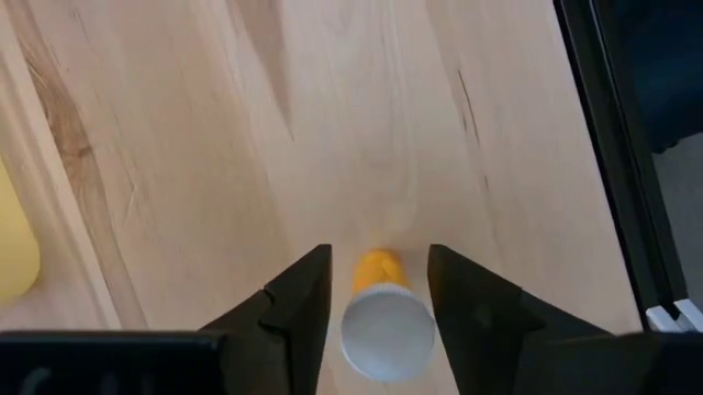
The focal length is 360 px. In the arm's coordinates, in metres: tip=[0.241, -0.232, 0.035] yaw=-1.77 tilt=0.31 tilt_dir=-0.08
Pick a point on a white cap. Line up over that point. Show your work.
White cap: at (386, 328)
Going straight down, the gripper lands at: (380, 235)
Gap right in the picture ≈ -0.001 m
Gap up in the picture ≈ -0.016 m
Picture right, in the arm's axes = (cos(yaw), sin(yaw)) = (cos(-1.77), sin(-1.77)) = (-0.198, -0.980)
Picture up, in the arm's axes = (-sin(yaw), cos(yaw)) = (0.980, -0.198)
Move = gap right × picture right + gap up × picture up = -0.001 × (-0.198, -0.980) + (-0.016) × (0.980, -0.198) = (-0.015, 0.004) m
Target = tip + move = (0.241, -0.232) + (-0.015, 0.004) = (0.226, -0.228) m
Length of the move = √((-0.015)² + 0.004²) = 0.016 m
Lined up before moving (within 0.02 m)? 0.016 < 0.02, so yes
